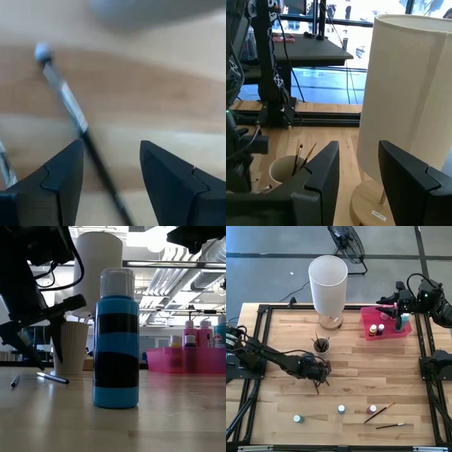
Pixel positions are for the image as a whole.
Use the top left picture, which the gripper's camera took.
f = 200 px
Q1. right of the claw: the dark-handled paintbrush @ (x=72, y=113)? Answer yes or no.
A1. No

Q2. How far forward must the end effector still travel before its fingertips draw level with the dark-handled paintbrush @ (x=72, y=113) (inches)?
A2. 0.5 inches

